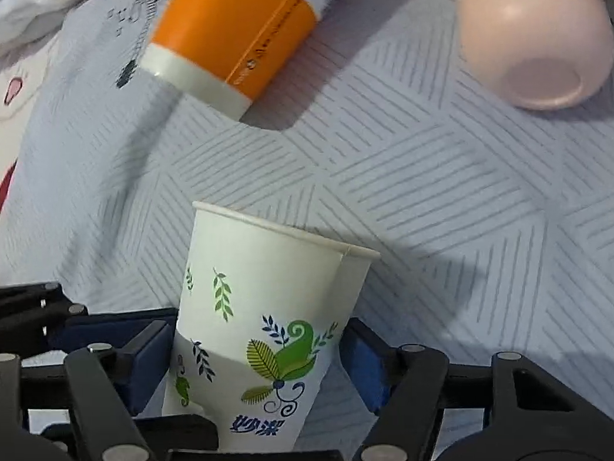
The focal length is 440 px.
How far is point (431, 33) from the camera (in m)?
0.175
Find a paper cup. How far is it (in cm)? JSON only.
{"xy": [269, 296], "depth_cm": 11.4}
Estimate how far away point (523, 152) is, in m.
0.143
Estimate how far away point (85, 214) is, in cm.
27.5
